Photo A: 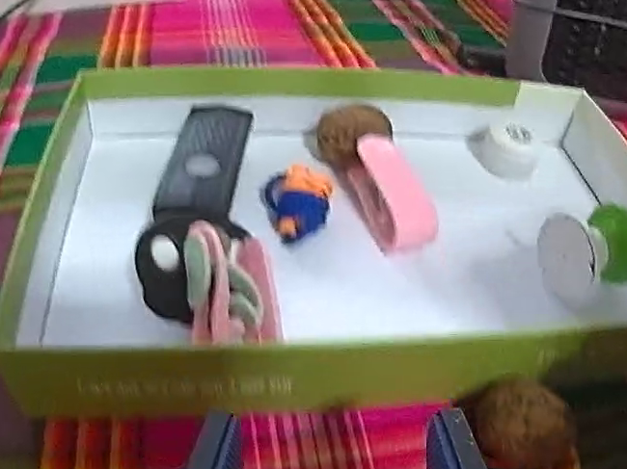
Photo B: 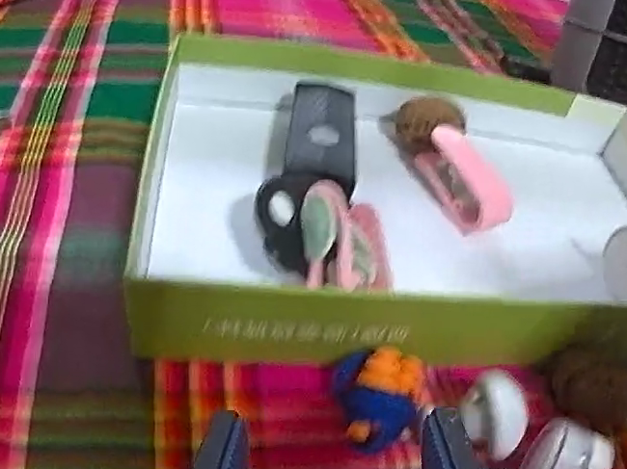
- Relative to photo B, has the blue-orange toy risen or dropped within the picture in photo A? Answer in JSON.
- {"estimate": "risen"}
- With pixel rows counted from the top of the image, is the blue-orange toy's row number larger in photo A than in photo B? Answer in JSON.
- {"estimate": "no"}
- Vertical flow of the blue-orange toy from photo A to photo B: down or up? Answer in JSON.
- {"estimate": "down"}
